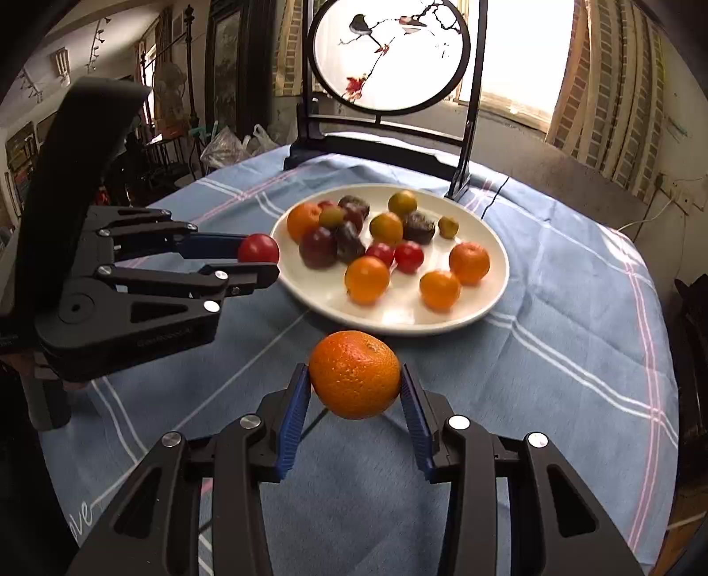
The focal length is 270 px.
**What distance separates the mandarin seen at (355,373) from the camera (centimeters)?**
About 10.9 centimeters.

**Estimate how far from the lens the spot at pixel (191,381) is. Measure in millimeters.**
About 186 millimeters.

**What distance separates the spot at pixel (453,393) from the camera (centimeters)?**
About 19.1 centimeters.

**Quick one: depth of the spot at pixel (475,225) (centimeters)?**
About 31.2 centimeters.

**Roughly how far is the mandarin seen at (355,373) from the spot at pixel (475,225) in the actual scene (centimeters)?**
About 28.3 centimeters.

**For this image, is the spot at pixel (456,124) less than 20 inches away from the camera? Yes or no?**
No.

